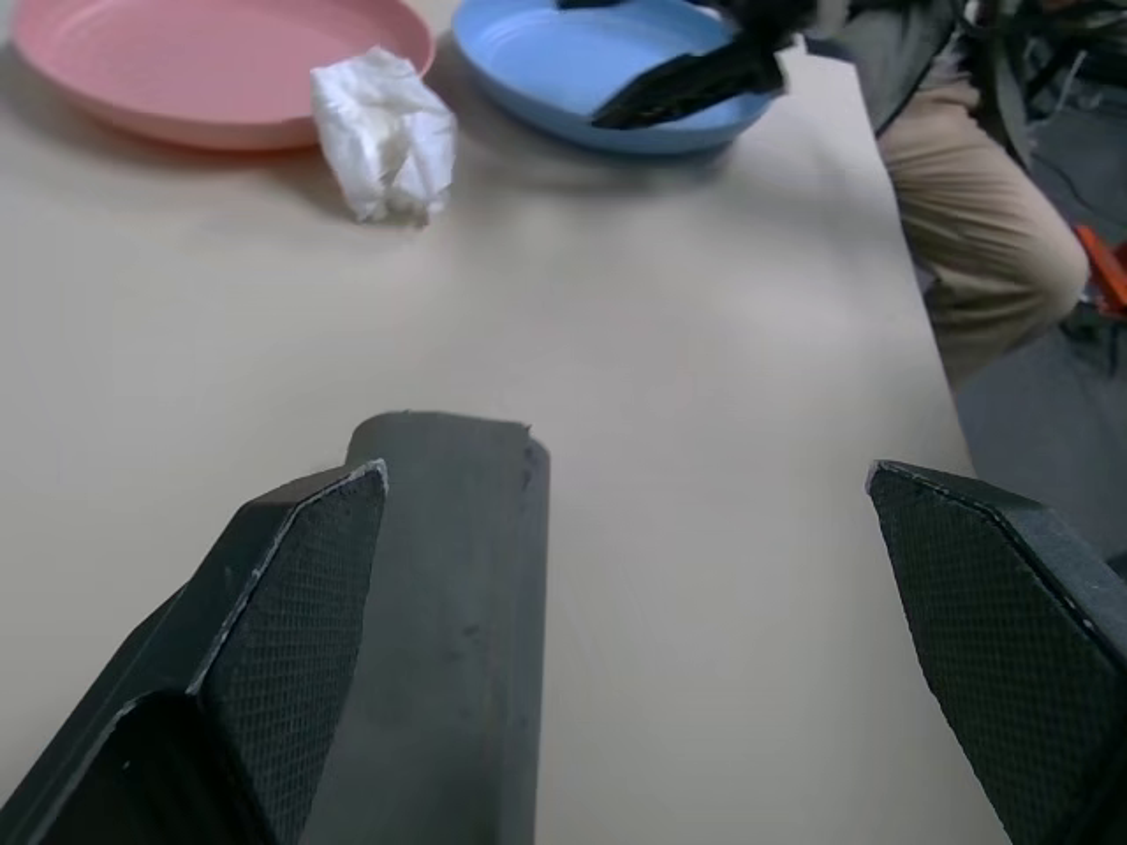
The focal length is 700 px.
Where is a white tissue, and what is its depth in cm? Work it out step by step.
Pixel: (384, 127)
Edges: (361, 56), (419, 221)
Apparent span = √((419 − 361)² + (221 − 56)²) = 175 px
Physical span ≈ 7.5 cm
Depth = focal length × physical span / apparent span = 700 × 7.5 / 175 = 30.0 cm
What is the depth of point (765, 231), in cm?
35.0
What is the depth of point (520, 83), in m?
0.392
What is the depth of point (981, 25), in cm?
94.2
